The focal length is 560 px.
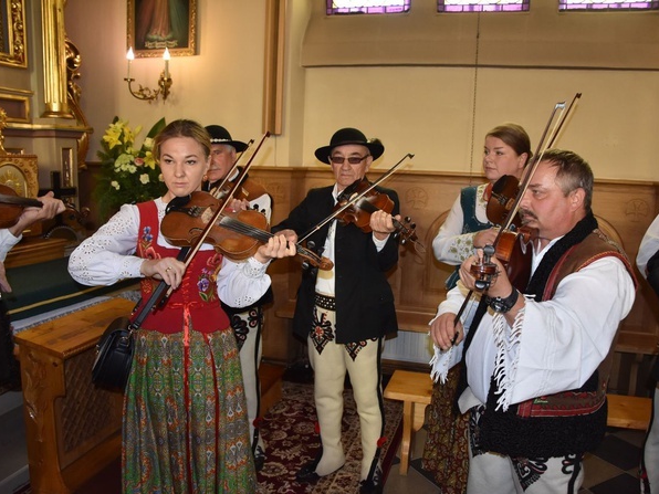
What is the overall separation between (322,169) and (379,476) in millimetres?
2268

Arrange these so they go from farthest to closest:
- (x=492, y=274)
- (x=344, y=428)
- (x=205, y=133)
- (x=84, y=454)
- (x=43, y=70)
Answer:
(x=43, y=70), (x=344, y=428), (x=84, y=454), (x=205, y=133), (x=492, y=274)

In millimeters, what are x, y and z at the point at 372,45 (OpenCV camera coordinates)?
(313, -1476, 4095)

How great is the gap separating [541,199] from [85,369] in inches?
85.1

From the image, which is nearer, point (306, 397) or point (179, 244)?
point (179, 244)

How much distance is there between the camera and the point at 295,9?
4054 mm

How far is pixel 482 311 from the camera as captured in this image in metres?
1.71

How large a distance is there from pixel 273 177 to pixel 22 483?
2.38 meters

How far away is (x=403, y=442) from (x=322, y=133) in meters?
2.43

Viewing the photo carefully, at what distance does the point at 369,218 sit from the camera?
242 centimetres

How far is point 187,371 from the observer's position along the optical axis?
5.82ft

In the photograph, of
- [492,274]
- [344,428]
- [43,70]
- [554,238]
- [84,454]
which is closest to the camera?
[492,274]

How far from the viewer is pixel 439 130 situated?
4095 millimetres

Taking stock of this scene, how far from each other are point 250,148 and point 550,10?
2.31 metres

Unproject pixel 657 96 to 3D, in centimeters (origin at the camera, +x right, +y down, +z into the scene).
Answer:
(221, -101, 372)

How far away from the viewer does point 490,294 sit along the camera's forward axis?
1.30 meters

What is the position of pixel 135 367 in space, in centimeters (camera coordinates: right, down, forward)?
(-62, 39, 181)

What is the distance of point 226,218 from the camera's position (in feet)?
6.07

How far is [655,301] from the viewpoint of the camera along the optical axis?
3580 mm

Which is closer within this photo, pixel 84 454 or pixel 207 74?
pixel 84 454

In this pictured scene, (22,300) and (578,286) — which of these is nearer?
(578,286)

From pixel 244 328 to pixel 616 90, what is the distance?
298cm

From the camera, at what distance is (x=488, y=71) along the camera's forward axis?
3.95 meters
